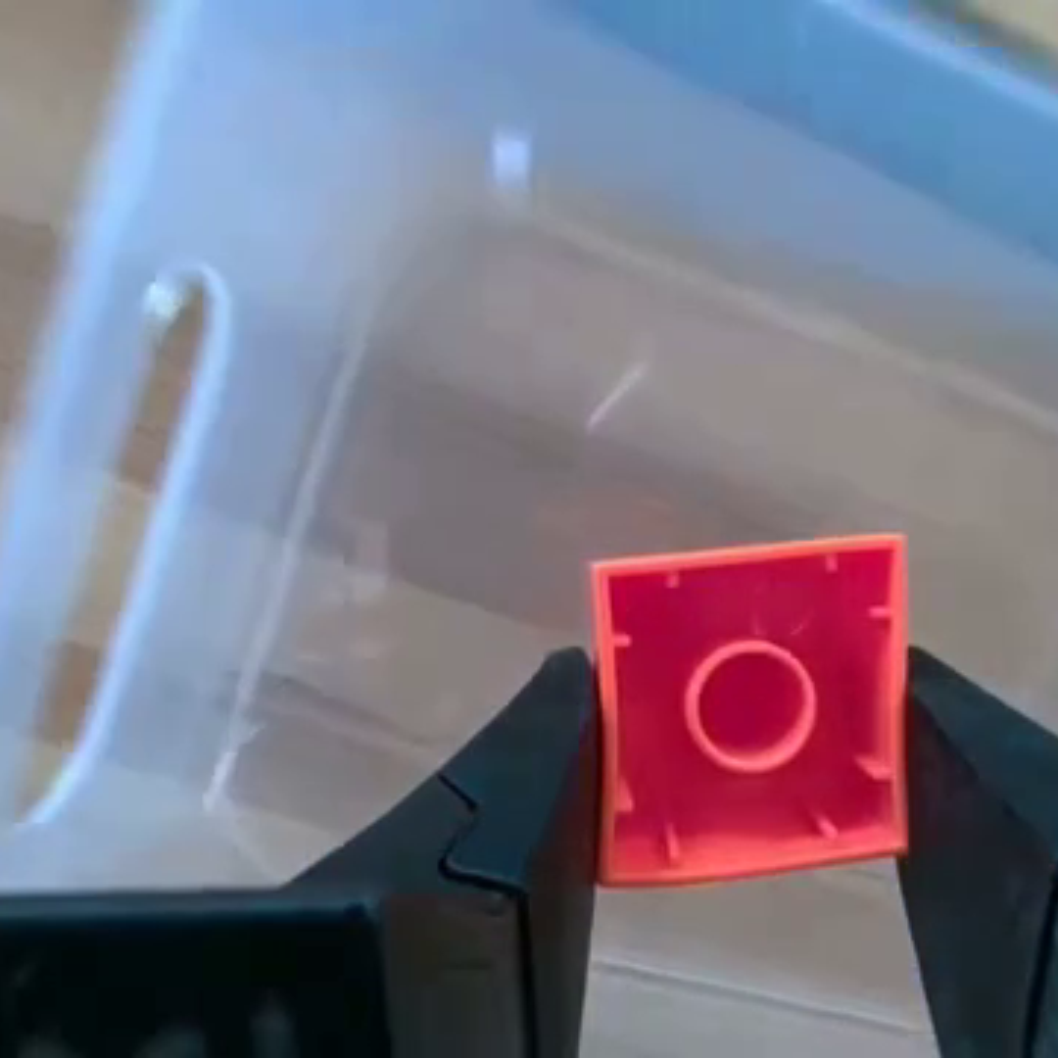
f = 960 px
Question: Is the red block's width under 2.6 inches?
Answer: yes

